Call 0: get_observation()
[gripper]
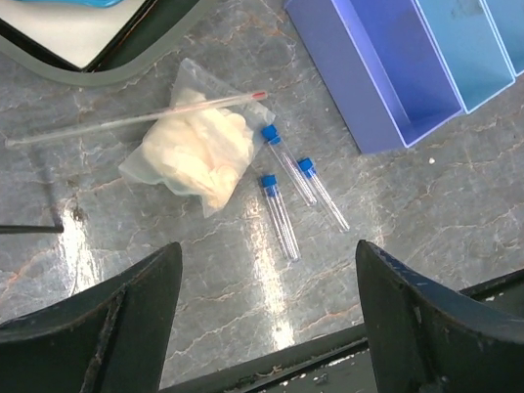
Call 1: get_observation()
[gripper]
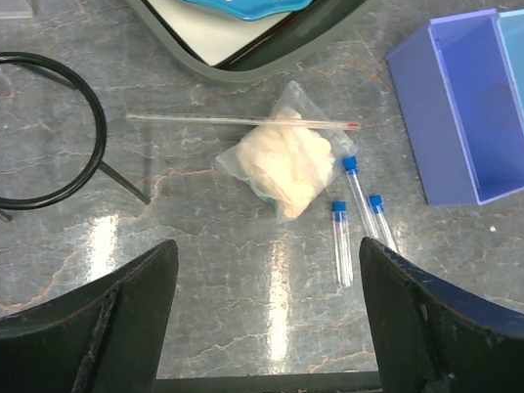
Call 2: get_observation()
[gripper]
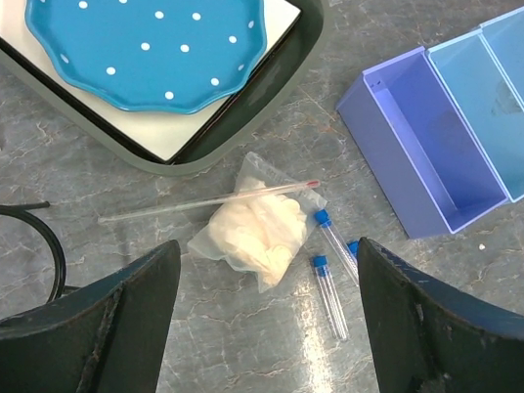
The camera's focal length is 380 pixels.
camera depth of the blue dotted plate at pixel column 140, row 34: 337 mm
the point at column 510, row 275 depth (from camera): 415 mm
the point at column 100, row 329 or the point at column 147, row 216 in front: the point at column 100, row 329
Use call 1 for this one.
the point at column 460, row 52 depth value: 390 mm
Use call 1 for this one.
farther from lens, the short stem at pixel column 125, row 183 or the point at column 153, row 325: the short stem at pixel column 125, row 183
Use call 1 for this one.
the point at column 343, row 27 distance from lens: 319 mm
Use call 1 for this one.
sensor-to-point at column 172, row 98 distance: 341 mm
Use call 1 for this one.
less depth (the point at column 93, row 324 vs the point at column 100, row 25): the point at column 93, row 324
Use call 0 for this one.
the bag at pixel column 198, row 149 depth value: 308 mm
